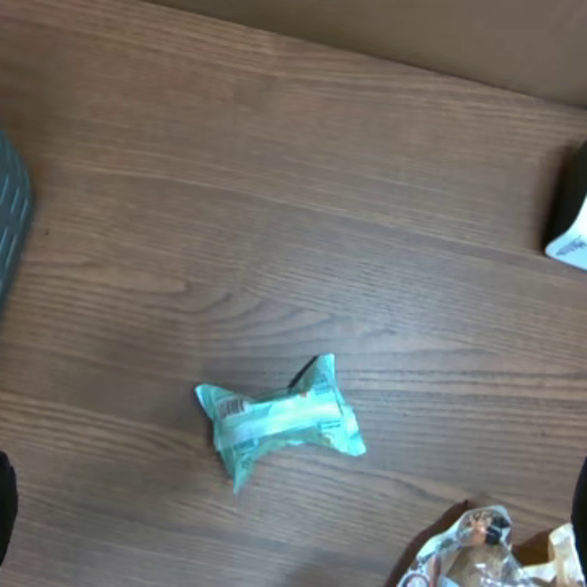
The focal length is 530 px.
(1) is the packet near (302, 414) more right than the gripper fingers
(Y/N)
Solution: Y
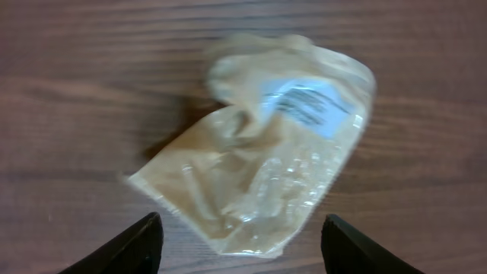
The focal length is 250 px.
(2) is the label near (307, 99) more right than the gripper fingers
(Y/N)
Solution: Y
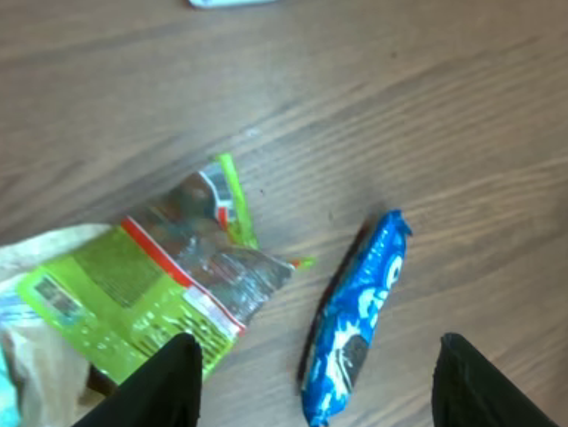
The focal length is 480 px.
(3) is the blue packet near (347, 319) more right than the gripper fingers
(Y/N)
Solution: Y
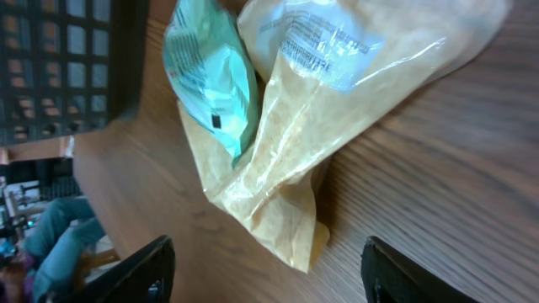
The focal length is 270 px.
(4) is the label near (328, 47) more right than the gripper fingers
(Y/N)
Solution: Y
